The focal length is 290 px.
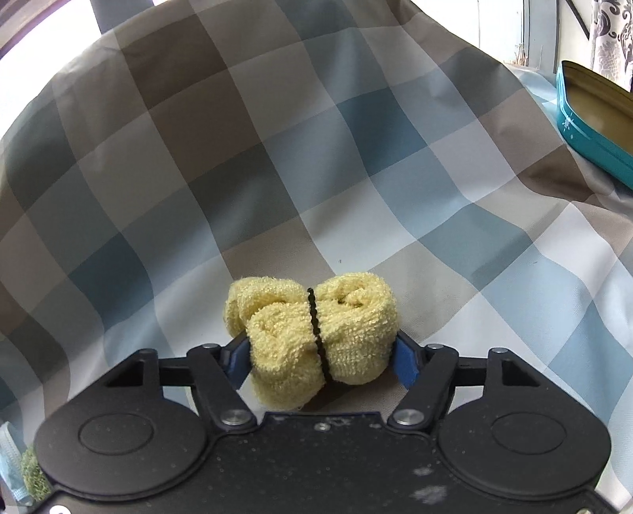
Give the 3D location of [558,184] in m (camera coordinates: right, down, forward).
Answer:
(0.200, -0.066, 0.189)

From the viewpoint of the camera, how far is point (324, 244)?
0.204 meters

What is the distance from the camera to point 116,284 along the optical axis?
17.9 cm

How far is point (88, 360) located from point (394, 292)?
24.4 centimetres

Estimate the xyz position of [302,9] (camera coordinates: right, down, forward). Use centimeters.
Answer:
(-1.7, -19.8, 16.9)

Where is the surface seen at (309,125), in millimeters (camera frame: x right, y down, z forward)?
(-10, -96, 195)

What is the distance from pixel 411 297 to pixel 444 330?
30 millimetres

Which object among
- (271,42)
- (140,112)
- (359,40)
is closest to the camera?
(140,112)

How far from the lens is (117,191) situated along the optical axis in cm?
15.9

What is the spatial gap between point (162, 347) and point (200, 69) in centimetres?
19.0

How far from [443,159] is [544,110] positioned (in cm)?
11.4

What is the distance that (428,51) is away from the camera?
0.689 ft

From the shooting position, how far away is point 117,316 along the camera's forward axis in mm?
185

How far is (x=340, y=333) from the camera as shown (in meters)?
0.111

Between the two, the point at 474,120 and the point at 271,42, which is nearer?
the point at 271,42

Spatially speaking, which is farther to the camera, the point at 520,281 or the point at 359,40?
the point at 359,40

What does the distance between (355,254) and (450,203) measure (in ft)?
0.286

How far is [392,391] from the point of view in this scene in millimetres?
140

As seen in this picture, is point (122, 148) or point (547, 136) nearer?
point (122, 148)

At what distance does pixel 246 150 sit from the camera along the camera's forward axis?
0.188 meters

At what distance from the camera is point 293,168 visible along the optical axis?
0.200 m

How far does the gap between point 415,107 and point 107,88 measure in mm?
238

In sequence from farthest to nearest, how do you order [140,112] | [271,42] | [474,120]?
1. [474,120]
2. [271,42]
3. [140,112]
